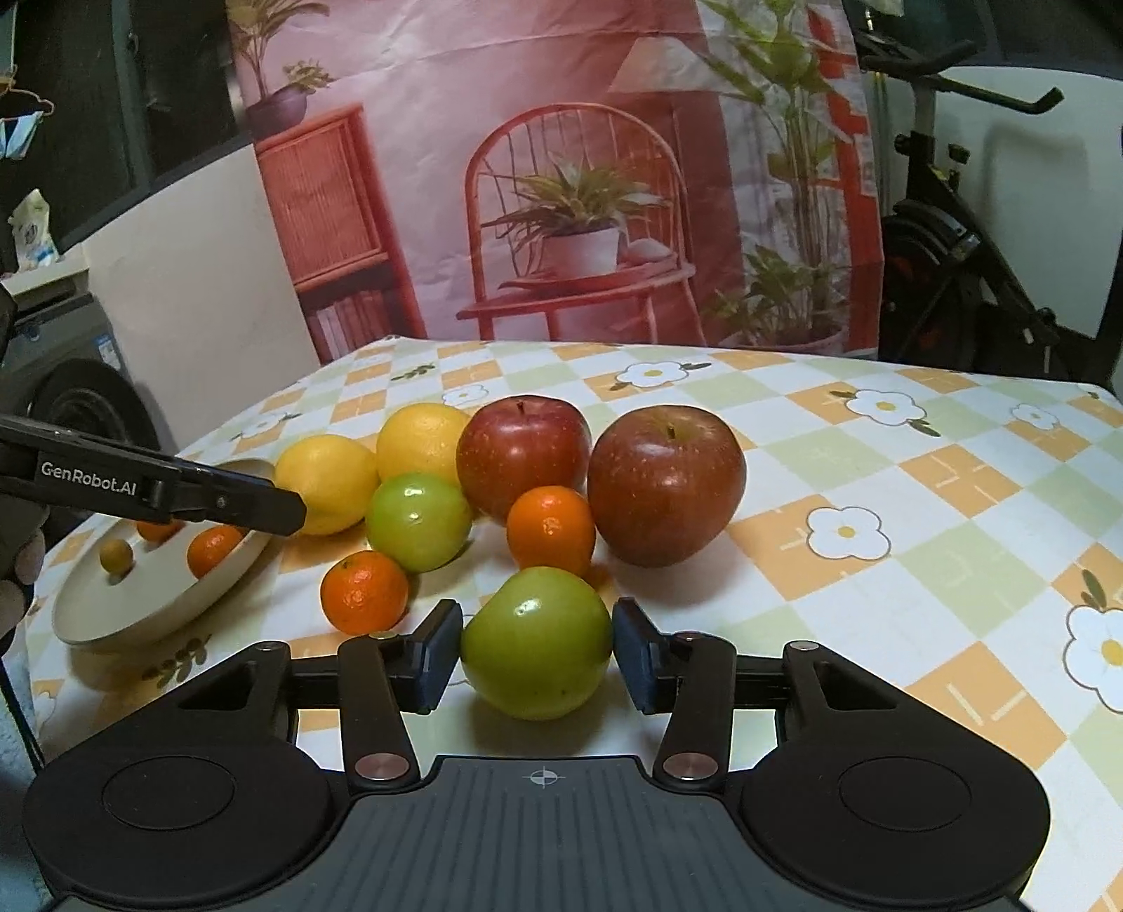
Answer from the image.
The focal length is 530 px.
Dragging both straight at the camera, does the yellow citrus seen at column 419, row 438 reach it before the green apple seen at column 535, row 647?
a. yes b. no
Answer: b.
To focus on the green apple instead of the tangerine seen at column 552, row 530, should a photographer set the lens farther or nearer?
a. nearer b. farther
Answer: a.
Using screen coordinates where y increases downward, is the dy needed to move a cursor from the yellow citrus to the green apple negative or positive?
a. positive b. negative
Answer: a.
